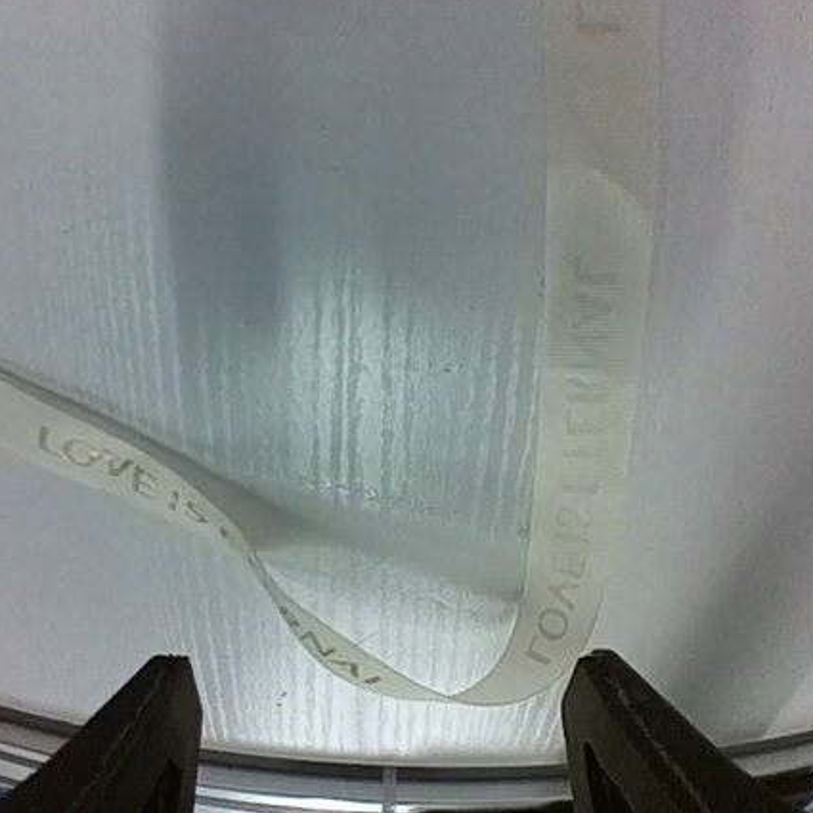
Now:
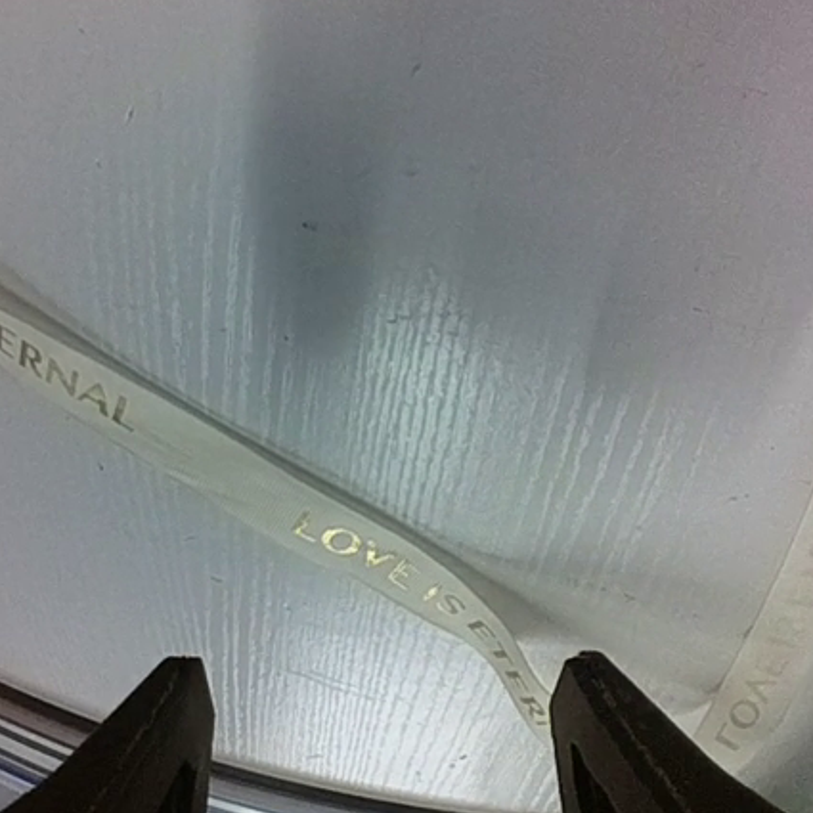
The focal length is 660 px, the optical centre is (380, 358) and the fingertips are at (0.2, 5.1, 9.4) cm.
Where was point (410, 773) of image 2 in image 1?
[244, 718]
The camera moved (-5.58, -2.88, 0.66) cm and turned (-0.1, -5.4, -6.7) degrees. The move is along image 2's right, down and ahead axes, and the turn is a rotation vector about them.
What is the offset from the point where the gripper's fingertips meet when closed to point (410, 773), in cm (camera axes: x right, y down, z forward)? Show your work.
In image 1: (244, 718)
Lens distortion: too large to triangulate
Depth ≈ 21.0 cm
Right of the camera ≈ 1.1 cm
Down from the camera ≈ 15.3 cm
From the fingertips = (right, down, depth) - fingertips = (1.1, 15.3, 21.0) - (0.2, 5.1, 9.4) = (0.9, 10.2, 11.6) cm
Would the fingertips close on that exact spot? no
